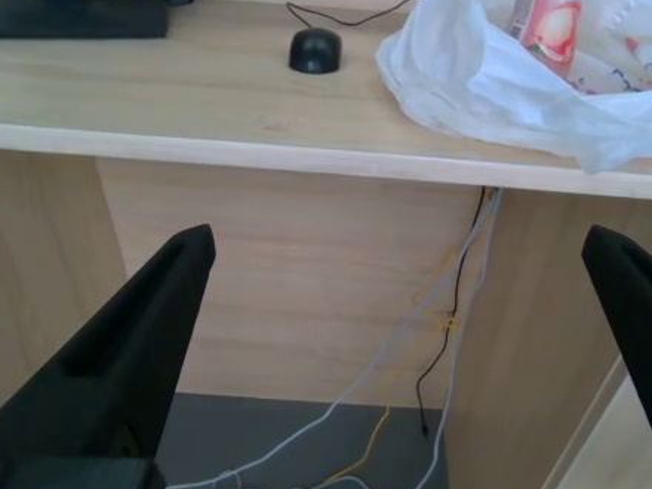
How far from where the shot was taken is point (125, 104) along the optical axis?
1.262 feet

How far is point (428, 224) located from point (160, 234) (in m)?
0.511

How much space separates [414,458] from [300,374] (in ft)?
1.097

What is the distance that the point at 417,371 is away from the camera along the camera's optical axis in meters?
1.108

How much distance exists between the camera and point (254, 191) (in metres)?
0.875

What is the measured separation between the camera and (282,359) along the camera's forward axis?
3.753 ft

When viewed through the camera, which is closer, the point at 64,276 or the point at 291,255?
the point at 64,276

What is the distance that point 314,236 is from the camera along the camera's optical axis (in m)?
0.919

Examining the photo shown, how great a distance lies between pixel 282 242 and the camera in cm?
93.7

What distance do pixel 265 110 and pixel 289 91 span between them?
0.049 meters

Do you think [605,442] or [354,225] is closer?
[605,442]

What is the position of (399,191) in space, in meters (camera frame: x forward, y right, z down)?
(0.847, 0.128, -0.091)

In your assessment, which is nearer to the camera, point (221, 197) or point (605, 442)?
point (605, 442)

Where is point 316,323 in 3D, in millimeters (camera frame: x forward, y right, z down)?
(1059, -22, 175)

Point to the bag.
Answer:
[562,65]

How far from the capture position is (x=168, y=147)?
1.104 ft

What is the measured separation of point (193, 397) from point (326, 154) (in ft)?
3.456

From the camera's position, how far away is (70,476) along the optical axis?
0.212 ft
